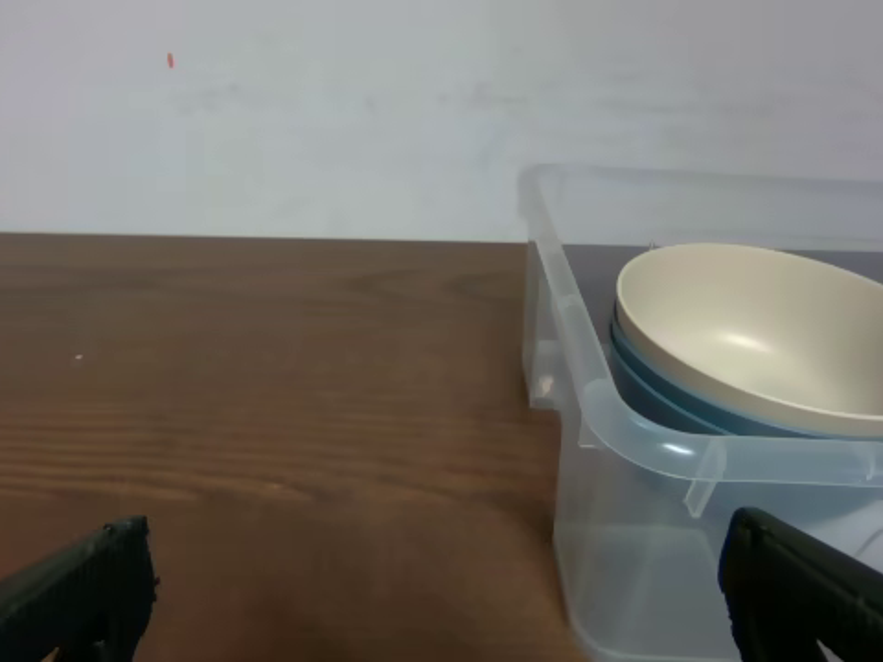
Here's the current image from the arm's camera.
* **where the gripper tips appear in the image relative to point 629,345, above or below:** Below.
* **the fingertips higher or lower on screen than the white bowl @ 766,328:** Lower.
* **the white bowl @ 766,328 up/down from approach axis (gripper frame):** 8.7cm down.
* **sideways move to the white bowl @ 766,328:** 21.2cm right.
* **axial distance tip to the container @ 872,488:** 7.1cm.
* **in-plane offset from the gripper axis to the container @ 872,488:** 13.7cm right; 5.0cm down.
